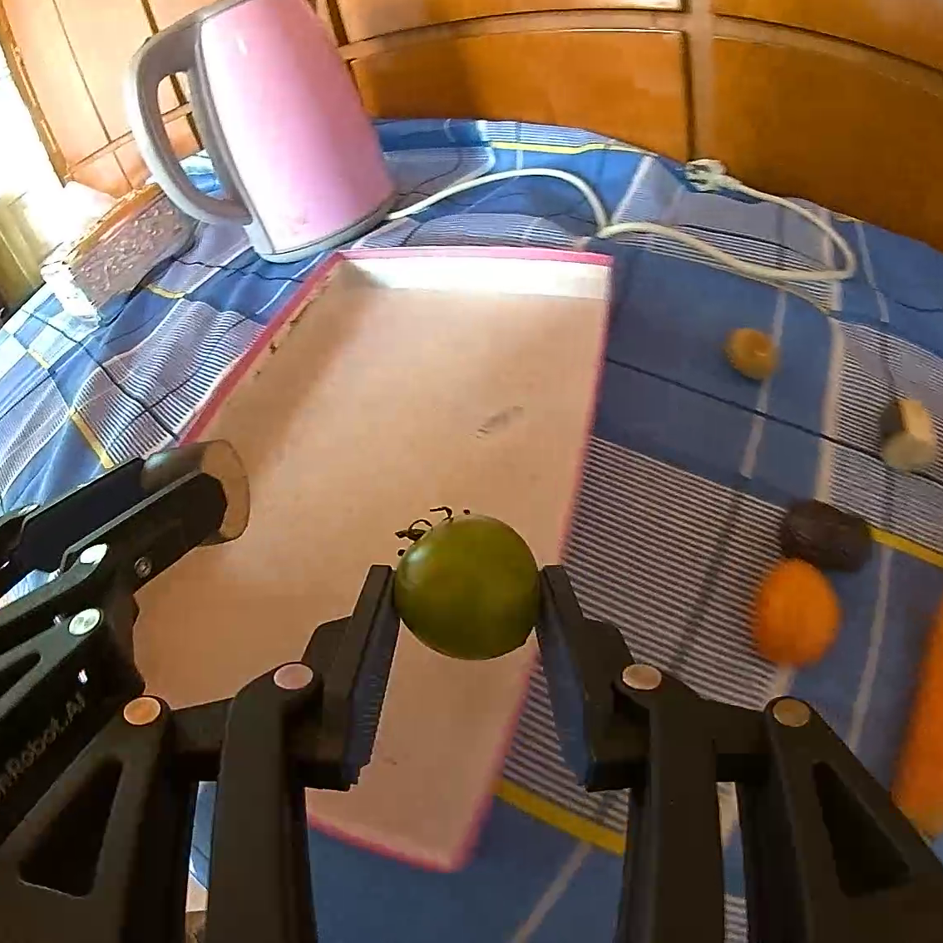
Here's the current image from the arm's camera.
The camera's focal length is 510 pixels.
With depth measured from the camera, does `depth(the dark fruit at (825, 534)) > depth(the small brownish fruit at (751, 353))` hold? No
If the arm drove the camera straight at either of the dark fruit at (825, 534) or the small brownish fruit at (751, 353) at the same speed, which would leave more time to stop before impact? The small brownish fruit
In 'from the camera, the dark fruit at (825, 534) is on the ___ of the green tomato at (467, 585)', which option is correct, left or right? Right
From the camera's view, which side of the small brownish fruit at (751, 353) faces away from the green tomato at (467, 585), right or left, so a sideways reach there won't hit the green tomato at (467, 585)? Right
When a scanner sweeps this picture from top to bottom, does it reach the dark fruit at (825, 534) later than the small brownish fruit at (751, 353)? Yes
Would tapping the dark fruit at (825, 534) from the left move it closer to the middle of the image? No
